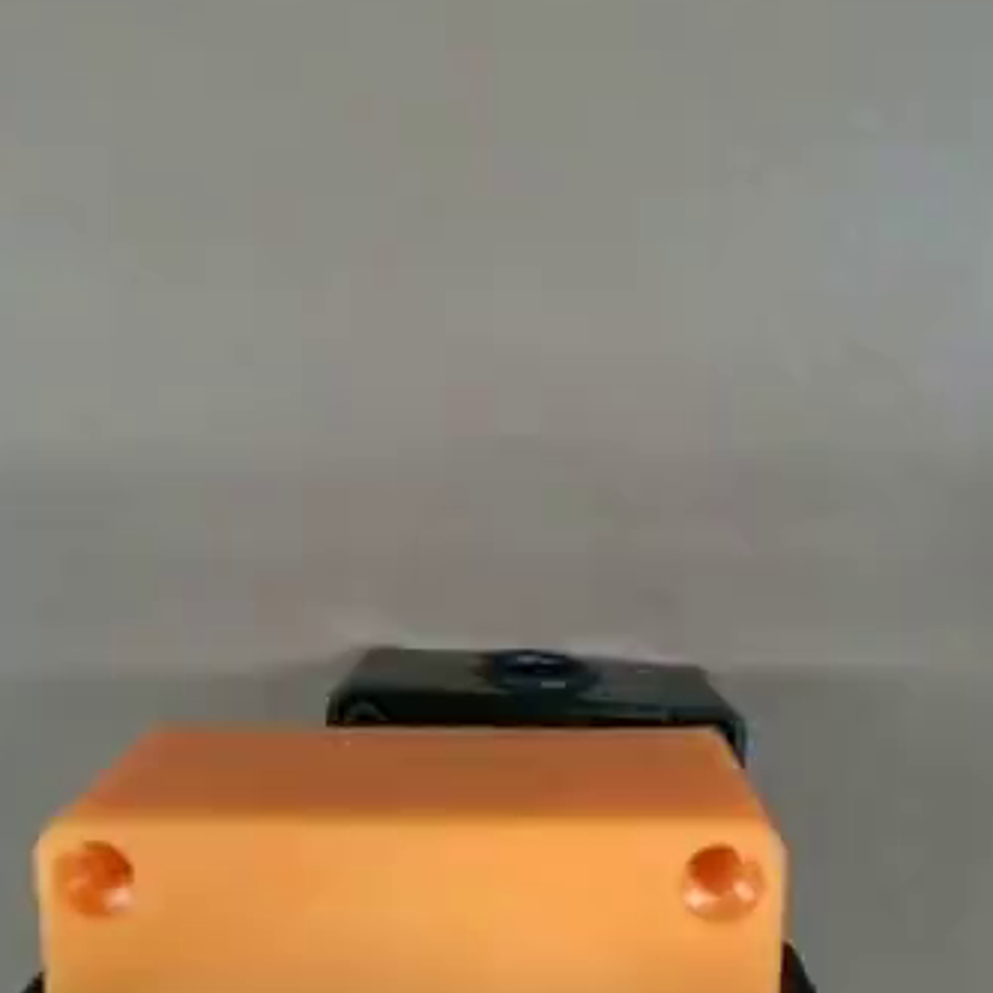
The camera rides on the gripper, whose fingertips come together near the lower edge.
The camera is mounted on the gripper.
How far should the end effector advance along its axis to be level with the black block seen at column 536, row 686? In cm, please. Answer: Roughly 4.9cm
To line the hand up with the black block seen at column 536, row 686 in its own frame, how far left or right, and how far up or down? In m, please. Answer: Right by 0.014m; up by 0.029m
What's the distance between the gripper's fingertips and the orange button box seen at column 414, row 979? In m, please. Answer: Roughly 0.041m
